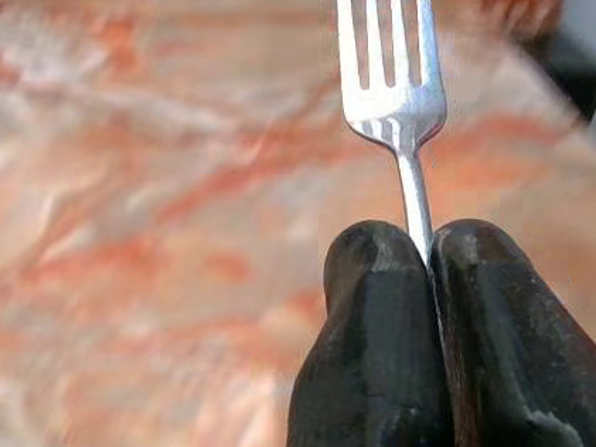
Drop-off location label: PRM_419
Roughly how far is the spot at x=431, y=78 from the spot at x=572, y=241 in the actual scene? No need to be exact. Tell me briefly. ~22 centimetres
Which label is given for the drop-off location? PRM_419
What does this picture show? A silver fork is held between two black gripper fingers above a blurry surface streaked with orange and beige.
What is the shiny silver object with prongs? A fork
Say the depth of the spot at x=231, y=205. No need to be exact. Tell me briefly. Close to 32 centimetres.
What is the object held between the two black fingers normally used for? It is used for picking up and eating food.
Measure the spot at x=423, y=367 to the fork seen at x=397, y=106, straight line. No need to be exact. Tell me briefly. Roughly 7 centimetres.
